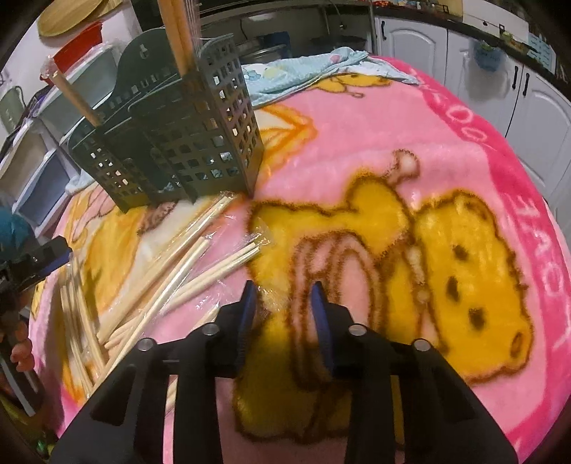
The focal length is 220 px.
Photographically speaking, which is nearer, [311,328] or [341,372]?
[341,372]

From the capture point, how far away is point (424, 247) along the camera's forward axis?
120 millimetres

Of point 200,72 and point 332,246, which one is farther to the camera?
point 332,246

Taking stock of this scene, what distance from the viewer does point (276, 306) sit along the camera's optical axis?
12.2 centimetres

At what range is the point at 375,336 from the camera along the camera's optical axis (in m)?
0.073

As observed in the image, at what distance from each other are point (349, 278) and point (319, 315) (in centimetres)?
3.6

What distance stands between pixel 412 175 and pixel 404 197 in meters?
0.022

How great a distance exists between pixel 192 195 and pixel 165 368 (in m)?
0.151

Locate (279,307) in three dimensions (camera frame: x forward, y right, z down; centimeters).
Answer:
(12.1, -0.2, 4.2)

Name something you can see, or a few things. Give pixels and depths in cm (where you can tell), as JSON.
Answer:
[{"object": "pink cartoon blanket", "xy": [464, 150]}, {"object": "green slotted holder", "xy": [186, 143], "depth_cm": 13.4}]

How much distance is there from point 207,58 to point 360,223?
14.2 centimetres

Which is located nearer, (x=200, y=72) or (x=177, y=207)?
(x=200, y=72)

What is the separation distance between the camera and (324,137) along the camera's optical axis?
0.196 m

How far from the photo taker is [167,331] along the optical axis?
0.408 ft

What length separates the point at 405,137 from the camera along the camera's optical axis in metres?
0.176

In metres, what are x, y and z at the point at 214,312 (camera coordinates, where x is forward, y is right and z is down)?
(0.125, -0.043, 0.048)

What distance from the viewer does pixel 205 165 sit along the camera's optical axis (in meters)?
0.153

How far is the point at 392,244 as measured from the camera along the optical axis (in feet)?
0.416
